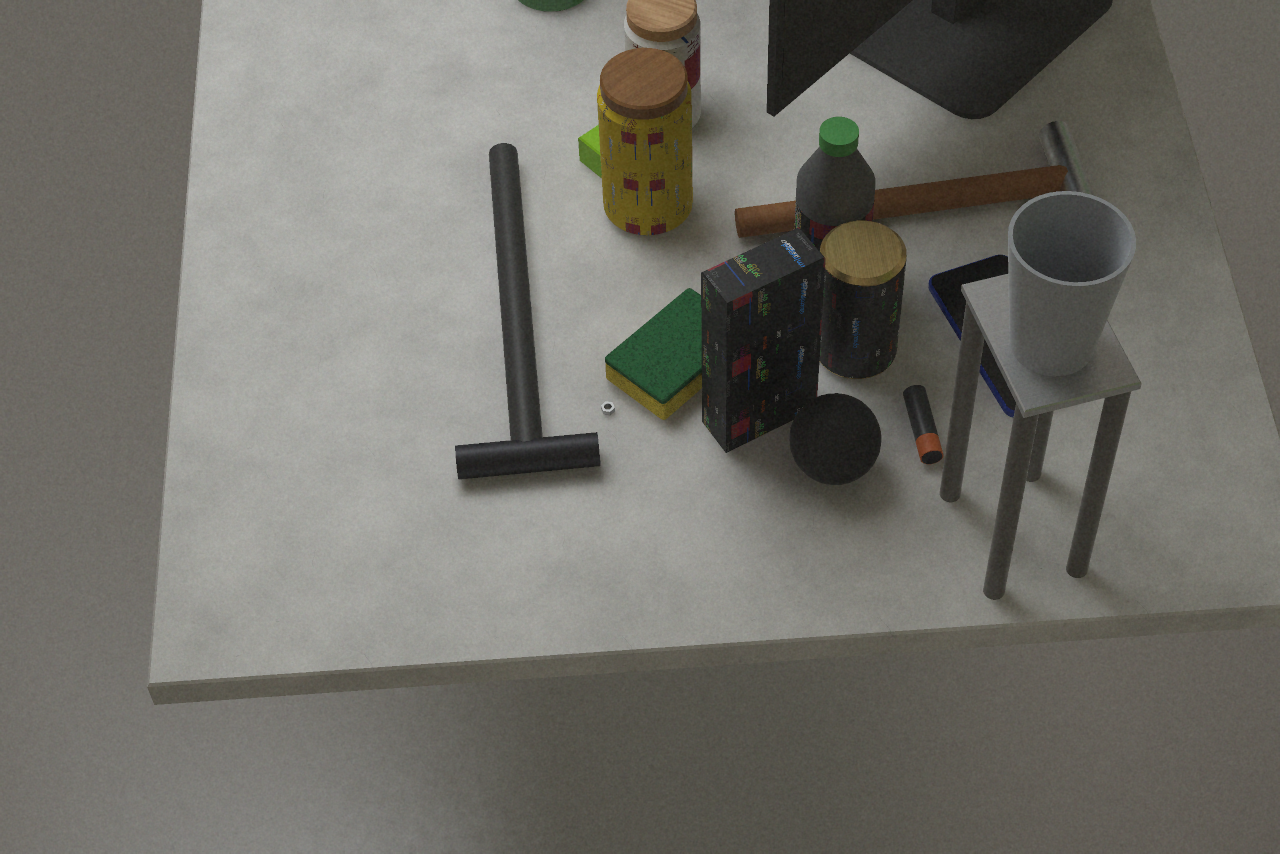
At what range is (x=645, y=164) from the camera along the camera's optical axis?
1787mm

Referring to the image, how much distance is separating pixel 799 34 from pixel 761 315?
274mm

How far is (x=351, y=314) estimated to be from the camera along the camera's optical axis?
1820 millimetres

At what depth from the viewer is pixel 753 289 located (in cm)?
158.7

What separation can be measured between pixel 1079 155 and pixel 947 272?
0.553ft

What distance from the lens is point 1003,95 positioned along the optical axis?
193.6 centimetres

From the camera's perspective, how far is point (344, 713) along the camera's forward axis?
2614 mm

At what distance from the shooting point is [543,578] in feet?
5.44

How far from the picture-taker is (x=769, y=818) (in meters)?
2.52

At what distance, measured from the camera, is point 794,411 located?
1.73m

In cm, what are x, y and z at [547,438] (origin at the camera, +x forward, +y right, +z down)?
(170.7, -7.1, 0.9)

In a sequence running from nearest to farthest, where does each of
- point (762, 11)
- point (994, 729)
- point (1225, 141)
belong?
1. point (762, 11)
2. point (994, 729)
3. point (1225, 141)

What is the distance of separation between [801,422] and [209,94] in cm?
66.2

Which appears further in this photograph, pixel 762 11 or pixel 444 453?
pixel 762 11

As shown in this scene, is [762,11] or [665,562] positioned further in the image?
[762,11]

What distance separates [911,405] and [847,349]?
0.07 metres

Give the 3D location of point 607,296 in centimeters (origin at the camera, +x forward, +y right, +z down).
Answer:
(182.4, -2.7, -10.7)
